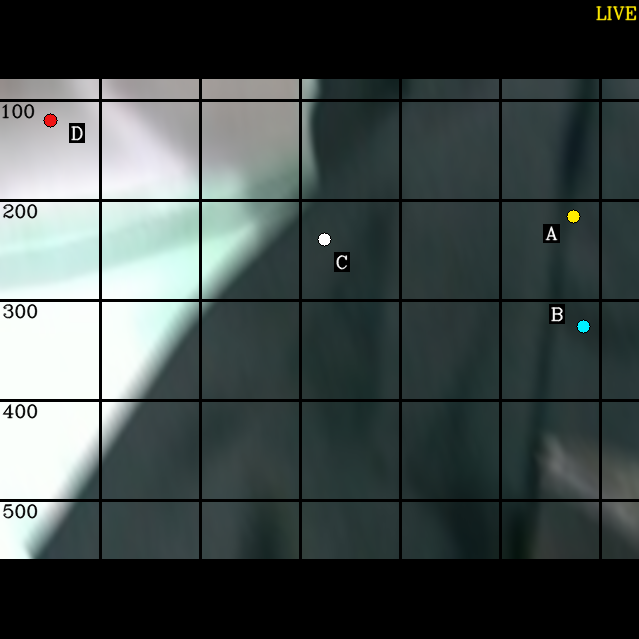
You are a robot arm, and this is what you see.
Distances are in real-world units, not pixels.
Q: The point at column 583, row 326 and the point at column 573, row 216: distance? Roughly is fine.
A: 1 centimeter
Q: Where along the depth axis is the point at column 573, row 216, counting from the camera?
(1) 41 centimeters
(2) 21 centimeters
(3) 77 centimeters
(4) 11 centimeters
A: (4) 11 centimeters
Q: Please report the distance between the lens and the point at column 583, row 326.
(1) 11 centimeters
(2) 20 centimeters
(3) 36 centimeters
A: (1) 11 centimeters
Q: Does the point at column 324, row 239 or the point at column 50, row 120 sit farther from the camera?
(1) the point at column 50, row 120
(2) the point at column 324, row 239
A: (1) the point at column 50, row 120
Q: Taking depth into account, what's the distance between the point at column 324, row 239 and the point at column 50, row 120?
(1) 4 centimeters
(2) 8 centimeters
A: (2) 8 centimeters
